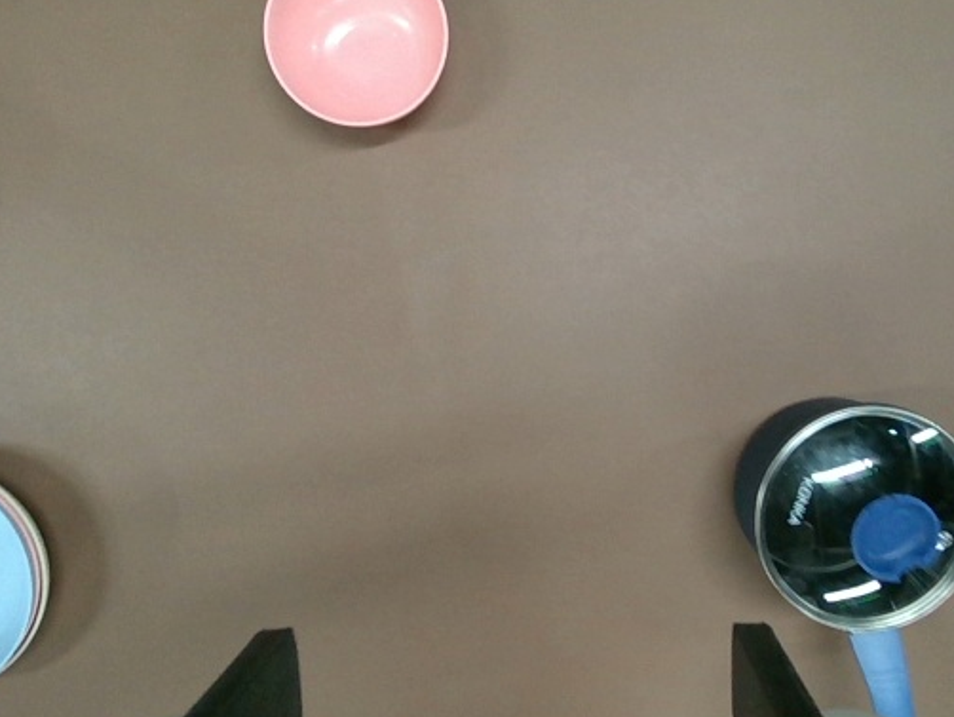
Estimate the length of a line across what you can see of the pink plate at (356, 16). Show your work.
Actual size ≈ 13.9 cm
Edge pixels: (265, 32), (447, 32)
Size in pixels = 447 − 265 = 182 px
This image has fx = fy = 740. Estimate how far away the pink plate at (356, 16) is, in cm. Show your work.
Depth = focal length × actual size / size in pixels = 740 × 13.9 / 182 = 56.5 cm
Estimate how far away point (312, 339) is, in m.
0.619
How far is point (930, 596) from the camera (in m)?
0.565
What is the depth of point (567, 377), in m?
0.621
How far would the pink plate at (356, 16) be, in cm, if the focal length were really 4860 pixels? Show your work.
Depth = focal length × actual size / size in pixels = 4860 × 13.9 / 182 = 371.2 cm
